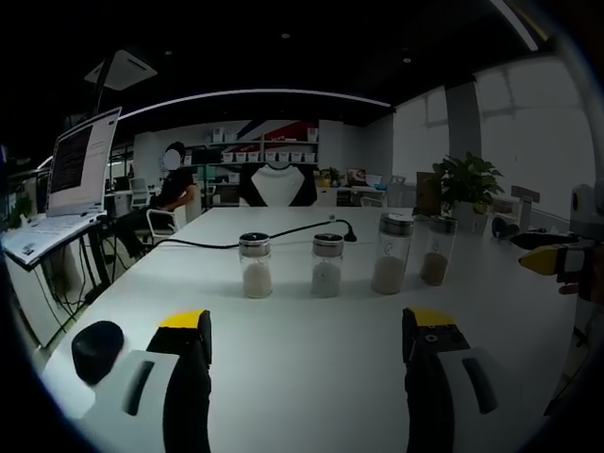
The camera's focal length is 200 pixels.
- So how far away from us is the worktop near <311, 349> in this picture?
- 0.6 feet
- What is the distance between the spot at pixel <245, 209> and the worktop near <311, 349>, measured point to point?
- 3.0 feet
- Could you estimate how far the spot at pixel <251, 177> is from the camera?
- 3.7 feet
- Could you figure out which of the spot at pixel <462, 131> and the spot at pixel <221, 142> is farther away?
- the spot at pixel <221, 142>
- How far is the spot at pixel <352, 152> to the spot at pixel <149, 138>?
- 19.6 feet
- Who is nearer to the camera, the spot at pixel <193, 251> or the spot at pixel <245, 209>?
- the spot at pixel <193, 251>
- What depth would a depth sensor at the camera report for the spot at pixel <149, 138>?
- 12.9 feet
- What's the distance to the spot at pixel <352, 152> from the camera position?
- 17.0 feet
